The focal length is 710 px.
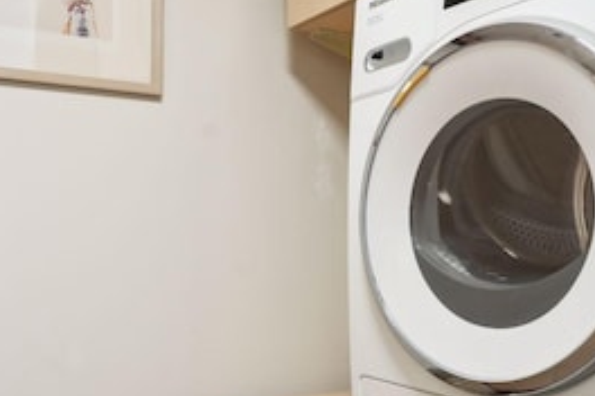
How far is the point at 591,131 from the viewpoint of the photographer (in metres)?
0.96

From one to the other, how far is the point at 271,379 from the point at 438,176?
889mm

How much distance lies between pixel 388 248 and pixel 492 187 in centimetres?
20

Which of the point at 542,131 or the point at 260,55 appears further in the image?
the point at 260,55

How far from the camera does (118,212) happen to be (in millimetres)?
1668

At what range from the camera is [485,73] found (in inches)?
43.0

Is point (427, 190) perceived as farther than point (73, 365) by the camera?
No

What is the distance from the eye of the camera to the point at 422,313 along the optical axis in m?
1.17

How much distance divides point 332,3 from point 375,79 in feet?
1.50

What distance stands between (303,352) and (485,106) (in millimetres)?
1029

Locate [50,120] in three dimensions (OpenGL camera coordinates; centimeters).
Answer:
(-57, 18, -159)

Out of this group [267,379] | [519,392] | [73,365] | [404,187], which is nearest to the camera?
[519,392]

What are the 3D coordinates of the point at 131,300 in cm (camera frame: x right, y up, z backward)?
(-40, -25, -168)

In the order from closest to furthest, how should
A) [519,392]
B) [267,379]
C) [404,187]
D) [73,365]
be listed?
[519,392] → [404,187] → [73,365] → [267,379]

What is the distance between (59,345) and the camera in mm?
1580

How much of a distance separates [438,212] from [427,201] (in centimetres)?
3

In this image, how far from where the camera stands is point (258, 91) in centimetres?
189

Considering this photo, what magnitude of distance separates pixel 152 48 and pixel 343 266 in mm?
807

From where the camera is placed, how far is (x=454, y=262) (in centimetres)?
121

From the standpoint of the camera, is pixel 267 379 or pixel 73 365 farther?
pixel 267 379

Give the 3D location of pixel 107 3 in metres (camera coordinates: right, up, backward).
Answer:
(-0.45, 0.46, -1.65)

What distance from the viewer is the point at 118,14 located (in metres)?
1.67

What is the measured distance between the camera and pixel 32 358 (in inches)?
60.9
